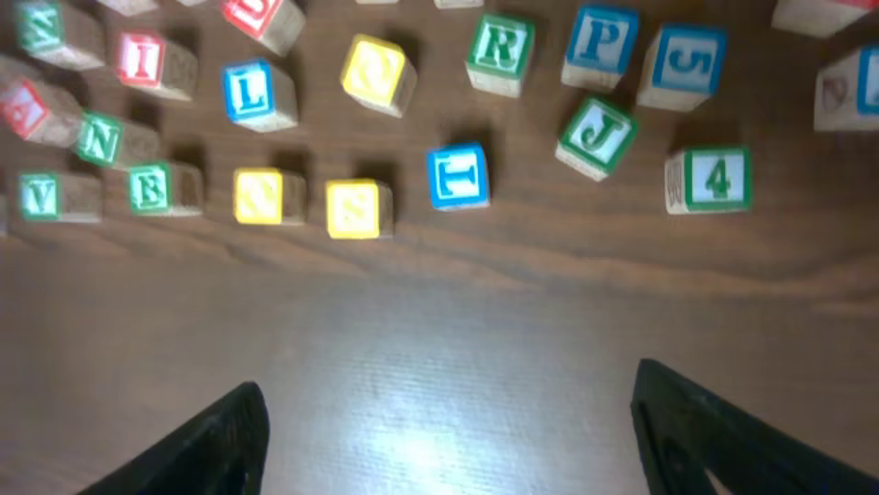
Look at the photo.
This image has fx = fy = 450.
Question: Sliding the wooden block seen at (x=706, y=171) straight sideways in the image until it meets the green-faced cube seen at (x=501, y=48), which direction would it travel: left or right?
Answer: Left

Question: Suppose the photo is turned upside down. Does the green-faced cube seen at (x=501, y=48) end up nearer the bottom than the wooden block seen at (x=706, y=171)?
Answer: Yes

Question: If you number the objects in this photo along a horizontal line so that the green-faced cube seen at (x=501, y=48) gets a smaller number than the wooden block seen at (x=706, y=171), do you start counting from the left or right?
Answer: Left

